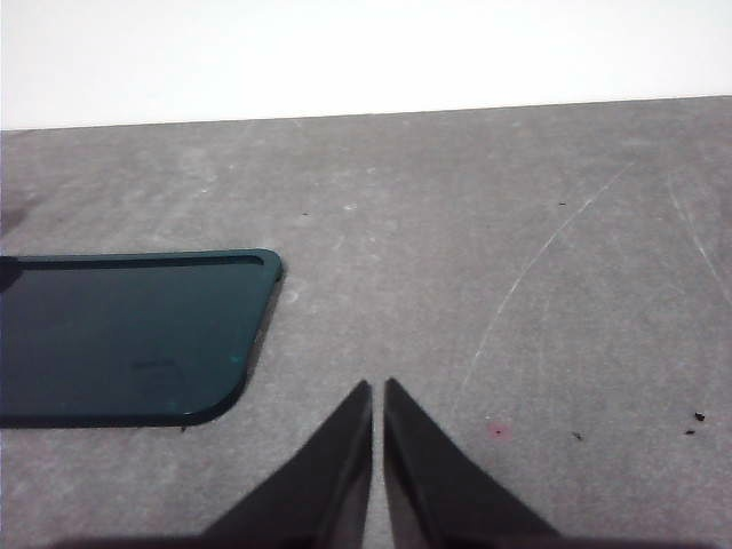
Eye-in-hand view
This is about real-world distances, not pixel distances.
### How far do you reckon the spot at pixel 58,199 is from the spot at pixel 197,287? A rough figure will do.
10 inches

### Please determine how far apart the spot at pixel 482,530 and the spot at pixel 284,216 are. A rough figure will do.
16 inches

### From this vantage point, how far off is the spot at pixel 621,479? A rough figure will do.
9 inches

